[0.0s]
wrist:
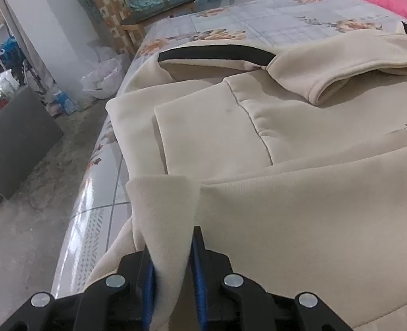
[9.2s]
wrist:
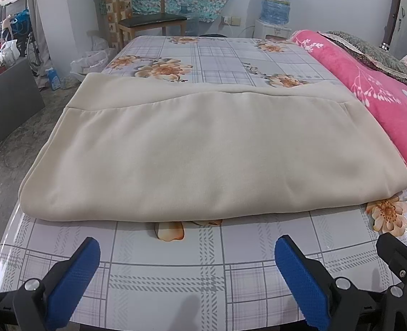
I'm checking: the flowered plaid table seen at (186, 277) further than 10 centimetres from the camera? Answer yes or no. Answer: yes
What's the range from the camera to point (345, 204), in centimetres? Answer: 21.3 centimetres
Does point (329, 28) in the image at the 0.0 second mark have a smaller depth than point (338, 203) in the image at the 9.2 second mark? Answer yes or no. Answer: no
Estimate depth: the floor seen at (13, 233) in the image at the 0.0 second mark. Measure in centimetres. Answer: 86.8 centimetres
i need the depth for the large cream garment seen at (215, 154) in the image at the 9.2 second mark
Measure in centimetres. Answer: 21.6 centimetres
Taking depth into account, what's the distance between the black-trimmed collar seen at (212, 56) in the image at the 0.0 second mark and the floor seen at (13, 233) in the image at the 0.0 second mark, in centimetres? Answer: 118.9 centimetres
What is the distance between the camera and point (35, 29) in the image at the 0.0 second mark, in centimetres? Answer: 116.2 centimetres
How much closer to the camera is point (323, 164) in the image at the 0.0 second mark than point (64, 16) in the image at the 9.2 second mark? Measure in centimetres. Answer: 97.2 centimetres
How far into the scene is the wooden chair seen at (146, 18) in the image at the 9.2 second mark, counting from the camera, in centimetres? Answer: 126.6 centimetres
